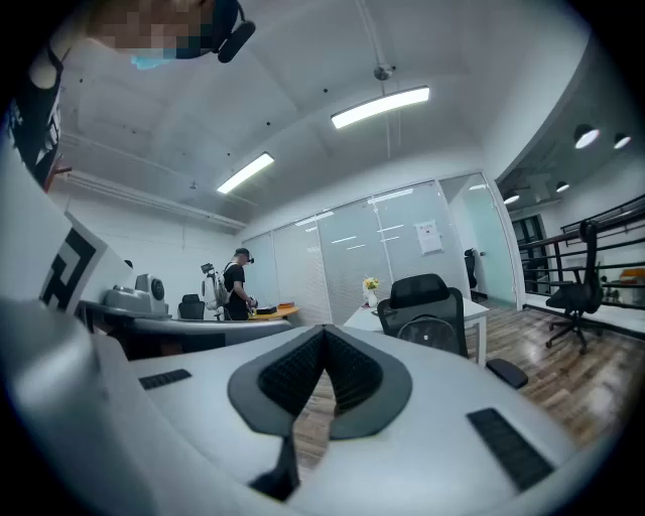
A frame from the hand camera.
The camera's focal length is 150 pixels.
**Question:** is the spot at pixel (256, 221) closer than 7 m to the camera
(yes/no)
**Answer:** Yes.

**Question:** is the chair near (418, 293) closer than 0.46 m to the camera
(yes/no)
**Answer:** No.

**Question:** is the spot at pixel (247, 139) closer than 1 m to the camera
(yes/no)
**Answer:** No.

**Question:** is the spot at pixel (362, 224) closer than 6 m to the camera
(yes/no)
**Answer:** Yes.

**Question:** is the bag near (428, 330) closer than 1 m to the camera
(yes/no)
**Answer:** Yes.

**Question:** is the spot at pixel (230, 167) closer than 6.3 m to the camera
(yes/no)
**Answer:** Yes.

